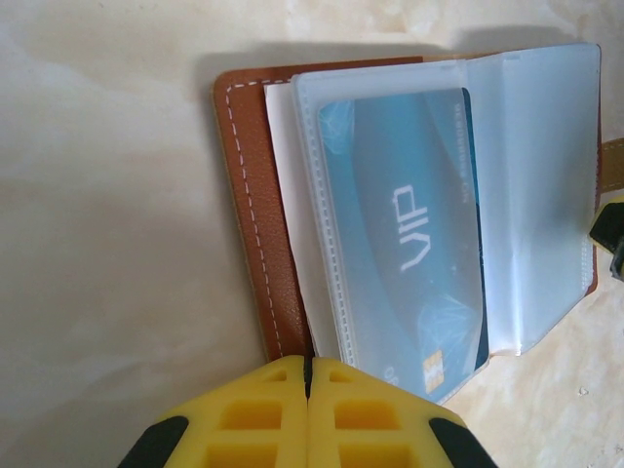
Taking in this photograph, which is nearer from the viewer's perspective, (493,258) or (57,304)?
(57,304)

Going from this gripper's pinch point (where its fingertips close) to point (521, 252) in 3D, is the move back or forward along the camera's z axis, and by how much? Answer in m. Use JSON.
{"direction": "forward", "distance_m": 0.027}

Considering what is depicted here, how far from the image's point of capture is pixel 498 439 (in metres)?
0.155

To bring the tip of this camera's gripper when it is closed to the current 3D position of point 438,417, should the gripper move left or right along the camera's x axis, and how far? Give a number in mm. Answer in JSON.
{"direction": "right", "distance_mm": 21}

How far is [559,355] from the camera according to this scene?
0.174 m

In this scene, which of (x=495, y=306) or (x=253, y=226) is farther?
(x=495, y=306)

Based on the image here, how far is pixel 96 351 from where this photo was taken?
7.3cm

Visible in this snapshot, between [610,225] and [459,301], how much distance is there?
2.96 inches

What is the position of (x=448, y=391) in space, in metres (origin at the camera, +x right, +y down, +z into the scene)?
(0.042, 0.046, 0.113)

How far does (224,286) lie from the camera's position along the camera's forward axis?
86 millimetres

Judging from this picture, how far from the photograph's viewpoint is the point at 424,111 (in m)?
0.094

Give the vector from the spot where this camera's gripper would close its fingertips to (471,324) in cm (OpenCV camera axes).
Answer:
(4.9, -0.8, 2.1)

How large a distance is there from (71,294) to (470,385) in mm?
132

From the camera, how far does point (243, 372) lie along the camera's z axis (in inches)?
3.57

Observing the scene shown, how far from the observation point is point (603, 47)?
0.161 m

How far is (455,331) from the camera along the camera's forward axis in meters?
0.111

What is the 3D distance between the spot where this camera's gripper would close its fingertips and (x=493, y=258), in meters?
0.068

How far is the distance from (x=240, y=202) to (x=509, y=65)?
85 millimetres

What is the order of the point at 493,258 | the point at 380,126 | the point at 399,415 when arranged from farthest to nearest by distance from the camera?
the point at 493,258
the point at 380,126
the point at 399,415

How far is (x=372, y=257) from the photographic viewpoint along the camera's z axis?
0.089 meters

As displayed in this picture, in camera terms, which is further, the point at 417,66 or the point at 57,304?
the point at 417,66

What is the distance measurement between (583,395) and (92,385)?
224mm

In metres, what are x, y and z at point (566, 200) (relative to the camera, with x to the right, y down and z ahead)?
(0.092, -0.013, 0.133)

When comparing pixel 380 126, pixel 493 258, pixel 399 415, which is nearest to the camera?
pixel 399 415

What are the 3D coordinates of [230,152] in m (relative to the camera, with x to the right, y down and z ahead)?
(-0.015, -0.017, 0.078)

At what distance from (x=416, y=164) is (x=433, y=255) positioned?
0.025m

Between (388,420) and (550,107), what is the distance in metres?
0.109
